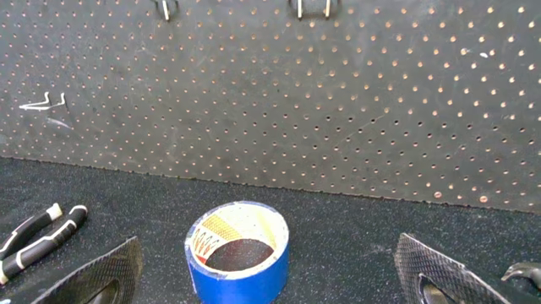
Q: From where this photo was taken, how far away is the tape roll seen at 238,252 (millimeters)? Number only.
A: 282
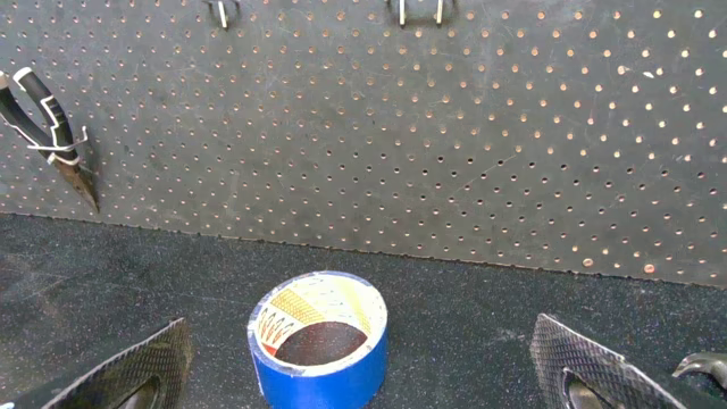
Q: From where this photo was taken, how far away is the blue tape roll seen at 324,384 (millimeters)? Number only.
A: 211
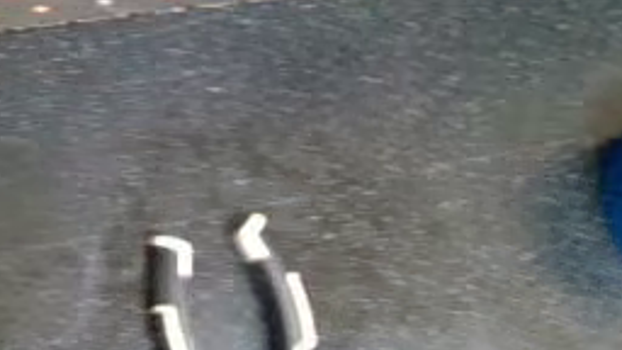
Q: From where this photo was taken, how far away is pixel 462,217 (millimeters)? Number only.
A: 358
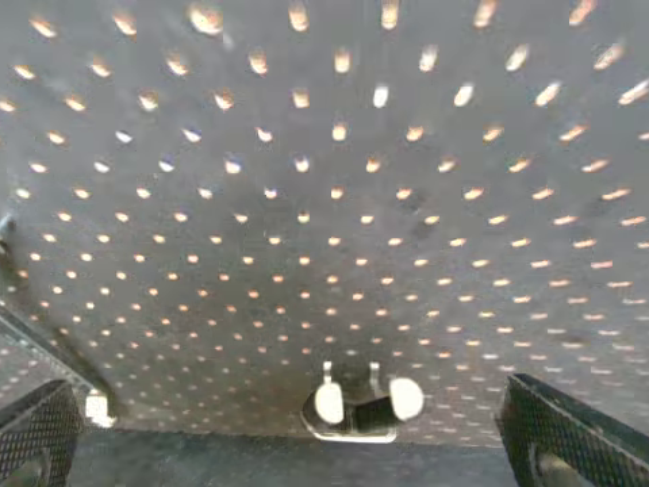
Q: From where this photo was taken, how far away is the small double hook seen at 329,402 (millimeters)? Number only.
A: 184
